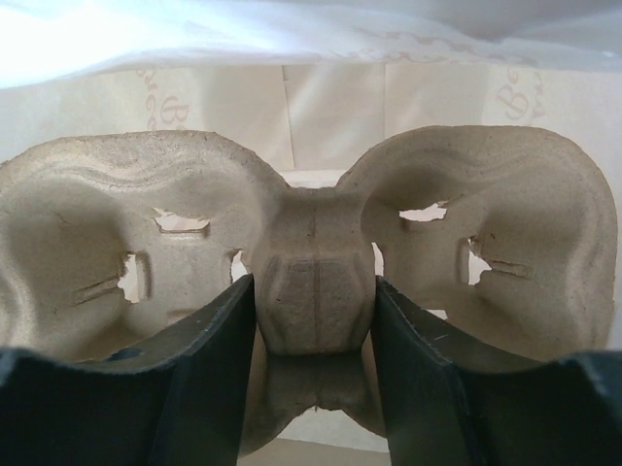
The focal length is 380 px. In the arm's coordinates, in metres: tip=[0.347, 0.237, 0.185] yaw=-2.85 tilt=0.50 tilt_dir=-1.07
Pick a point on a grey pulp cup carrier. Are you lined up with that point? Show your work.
Grey pulp cup carrier: at (317, 291)
Where the gripper would land: (312, 278)
Offset right in the picture ~ 0.007 m
Offset up in the picture ~ 0.018 m (measured in the arm's xy plane; from this camera angle, the point appears below the landing spot)
Picture right, in the arm's axes = (cos(yaw), sin(yaw)) = (cos(-2.85), sin(-2.85)) = (-0.958, -0.287)
Picture up, in the arm's axes = (-sin(yaw), cos(yaw)) = (0.287, -0.958)
Move = offset right * picture right + offset up * picture up = 0.007 * (-0.958, -0.287) + 0.018 * (0.287, -0.958) = (-0.002, -0.019) m
Goal = tip + move = (0.347, 0.237) + (-0.002, -0.019) = (0.345, 0.218) m
Distance to move = sqrt((-0.002)**2 + (-0.019)**2) = 0.019 m
Lined up (within 0.02 m)? 0.019 < 0.02, so yes
